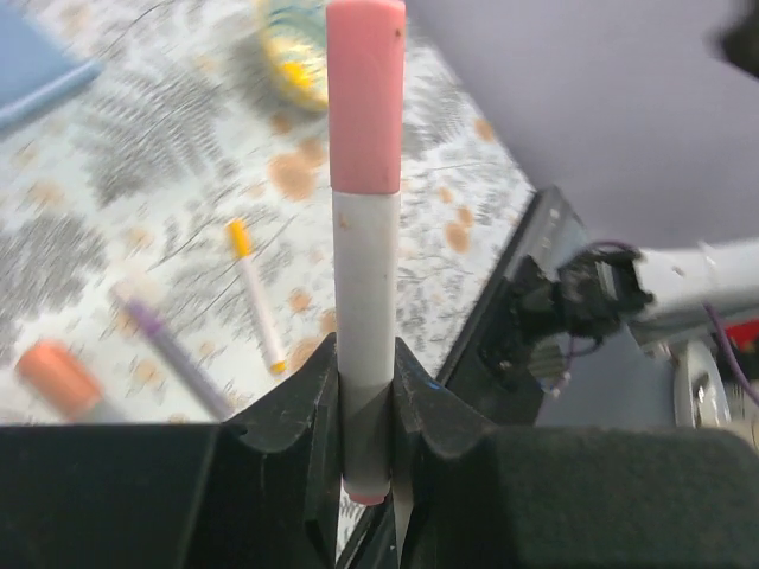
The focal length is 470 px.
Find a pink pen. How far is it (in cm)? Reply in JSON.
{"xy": [364, 29], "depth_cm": 7.5}
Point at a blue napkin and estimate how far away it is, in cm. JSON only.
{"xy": [40, 76], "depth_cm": 31.1}
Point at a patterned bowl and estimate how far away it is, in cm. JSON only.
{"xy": [291, 24], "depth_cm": 43.6}
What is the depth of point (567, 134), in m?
0.69
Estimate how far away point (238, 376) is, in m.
0.34
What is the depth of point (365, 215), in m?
0.09
